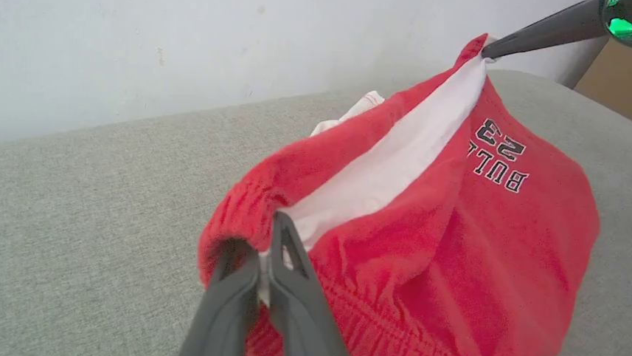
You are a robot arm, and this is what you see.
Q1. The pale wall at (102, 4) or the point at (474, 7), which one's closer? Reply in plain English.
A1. Should be the pale wall at (102, 4).

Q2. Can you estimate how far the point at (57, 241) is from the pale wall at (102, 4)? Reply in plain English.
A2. Estimated: 275 mm.

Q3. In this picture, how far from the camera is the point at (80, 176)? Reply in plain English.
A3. I'd say 224 mm.

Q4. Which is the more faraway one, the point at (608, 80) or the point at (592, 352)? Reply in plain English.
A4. The point at (608, 80), by depth.

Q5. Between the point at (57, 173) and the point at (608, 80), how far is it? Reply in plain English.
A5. It's about 1148 mm.

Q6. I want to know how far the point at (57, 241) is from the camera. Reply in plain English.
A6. 178 mm or so.

